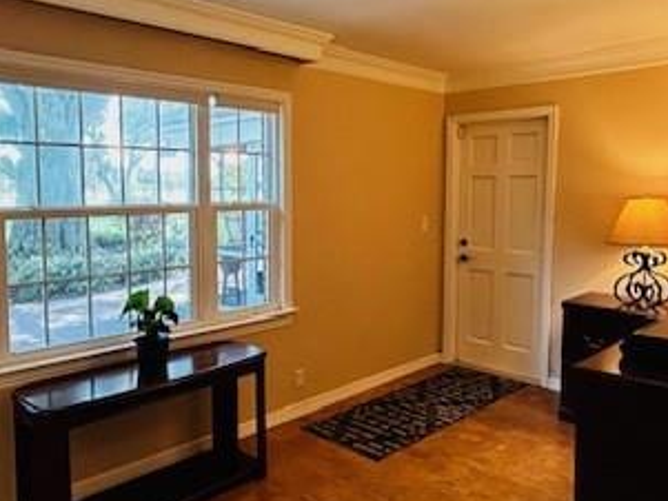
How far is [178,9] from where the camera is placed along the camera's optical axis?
2.91m

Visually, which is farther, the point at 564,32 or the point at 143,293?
the point at 564,32

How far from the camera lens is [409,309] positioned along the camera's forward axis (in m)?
4.81

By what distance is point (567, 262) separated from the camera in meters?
4.46

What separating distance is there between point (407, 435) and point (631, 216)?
1.83 m

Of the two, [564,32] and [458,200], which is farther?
[458,200]

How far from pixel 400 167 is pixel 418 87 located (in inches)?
24.5

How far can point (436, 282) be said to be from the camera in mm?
5054

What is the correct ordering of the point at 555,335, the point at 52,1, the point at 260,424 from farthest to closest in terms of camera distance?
the point at 555,335, the point at 260,424, the point at 52,1

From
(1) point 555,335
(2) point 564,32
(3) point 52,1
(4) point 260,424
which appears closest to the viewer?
(3) point 52,1

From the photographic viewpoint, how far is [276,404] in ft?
12.6

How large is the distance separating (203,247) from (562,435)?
2.30 m

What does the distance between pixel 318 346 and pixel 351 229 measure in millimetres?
805

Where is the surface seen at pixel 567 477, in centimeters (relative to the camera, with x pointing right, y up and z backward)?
(112, -110, -324)

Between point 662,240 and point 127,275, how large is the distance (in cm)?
297

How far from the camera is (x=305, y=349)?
3986 mm

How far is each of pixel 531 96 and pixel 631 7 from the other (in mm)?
1304

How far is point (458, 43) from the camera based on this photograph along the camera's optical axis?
3.85 m

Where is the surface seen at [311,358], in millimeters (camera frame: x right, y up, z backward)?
(-155, -675, -4037)

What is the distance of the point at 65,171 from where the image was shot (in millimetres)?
2730

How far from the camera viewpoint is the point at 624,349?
2.81 metres

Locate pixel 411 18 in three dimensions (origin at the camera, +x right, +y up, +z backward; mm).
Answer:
(393, 1210, -3297)
